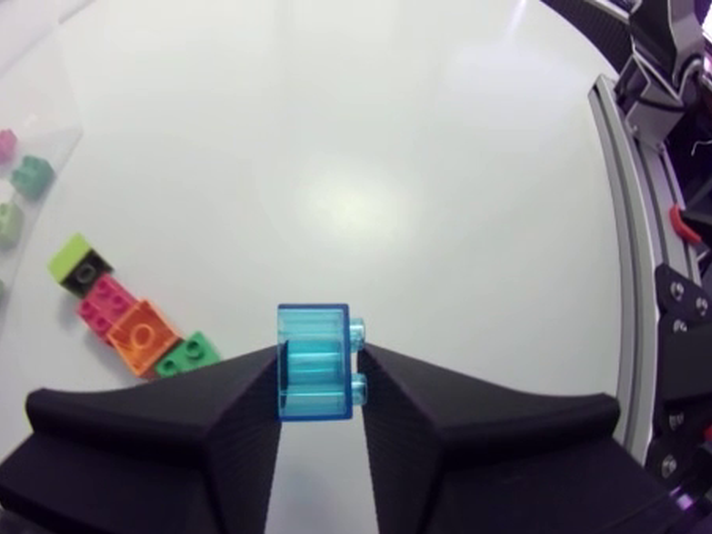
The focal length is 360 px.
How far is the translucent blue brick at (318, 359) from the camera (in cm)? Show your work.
Actual size ≈ 3.3 cm
Edges: (318, 304), (318, 421)
Size in the image = 421 - 304 = 117 px
Distance from the camera = focal length · actual size / size in the image = 360 · 3.3 / 117 = 10.2 cm
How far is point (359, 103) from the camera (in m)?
0.281
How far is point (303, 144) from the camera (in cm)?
25.7
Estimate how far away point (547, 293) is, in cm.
20.3
